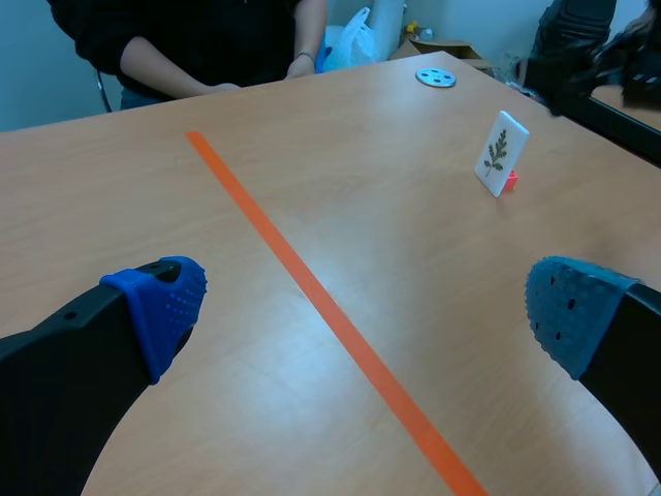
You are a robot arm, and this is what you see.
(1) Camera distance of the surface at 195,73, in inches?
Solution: 31.4
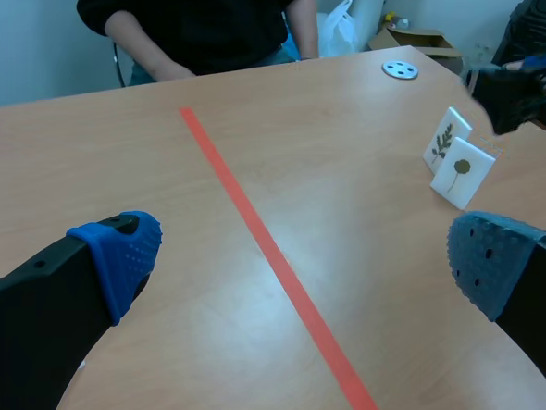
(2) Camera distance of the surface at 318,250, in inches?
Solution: 16.5
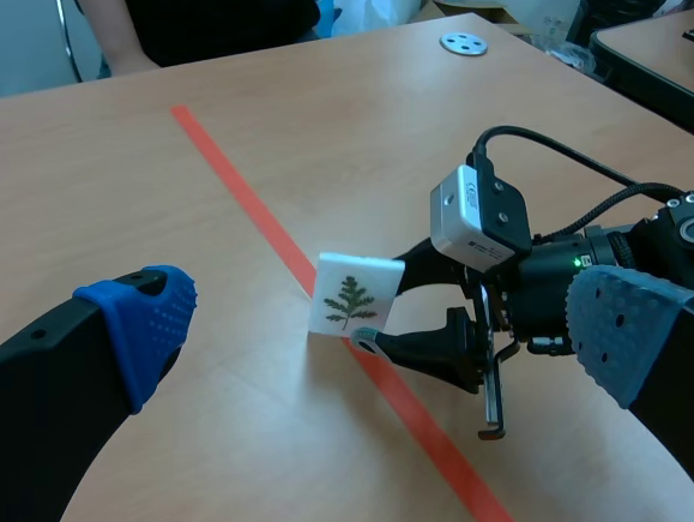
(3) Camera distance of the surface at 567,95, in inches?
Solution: 25.6
